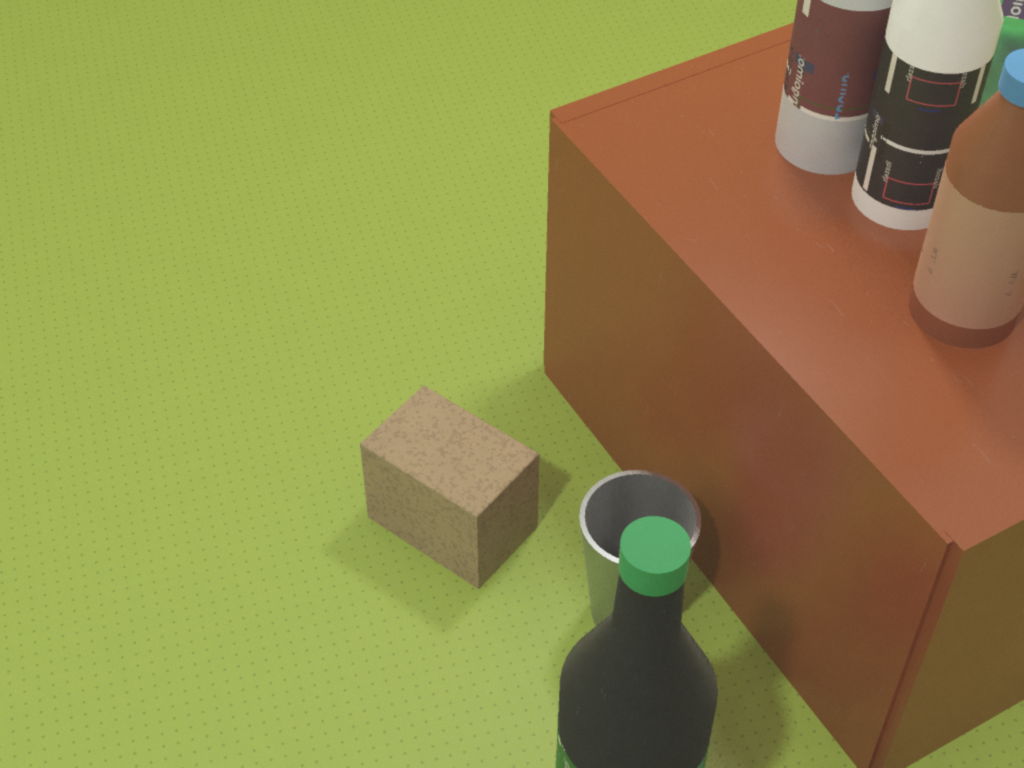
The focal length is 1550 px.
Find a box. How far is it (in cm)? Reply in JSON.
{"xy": [451, 485], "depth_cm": 96.3}
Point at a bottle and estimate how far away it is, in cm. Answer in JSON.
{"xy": [639, 667], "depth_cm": 70.0}
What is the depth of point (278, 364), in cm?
113.8
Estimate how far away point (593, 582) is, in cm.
94.3
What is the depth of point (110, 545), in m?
1.03
